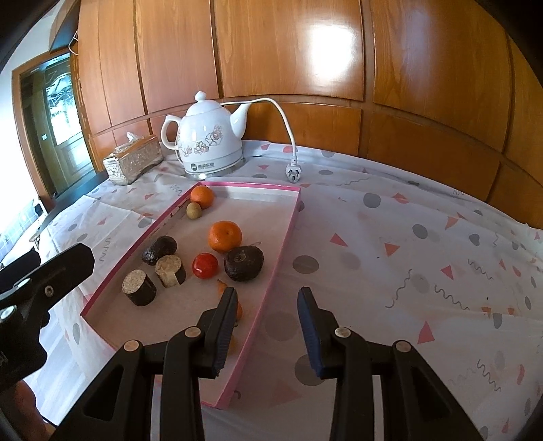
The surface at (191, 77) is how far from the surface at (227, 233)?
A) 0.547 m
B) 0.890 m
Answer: A)
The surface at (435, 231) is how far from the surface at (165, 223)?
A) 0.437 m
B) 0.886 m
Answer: A)
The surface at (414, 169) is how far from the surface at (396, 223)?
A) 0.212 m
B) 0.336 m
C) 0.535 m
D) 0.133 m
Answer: A)
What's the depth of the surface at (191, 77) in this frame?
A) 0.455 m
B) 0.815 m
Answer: A)
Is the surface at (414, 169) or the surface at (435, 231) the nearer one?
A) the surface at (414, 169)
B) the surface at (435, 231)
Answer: B)
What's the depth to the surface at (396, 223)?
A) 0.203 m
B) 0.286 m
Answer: B)
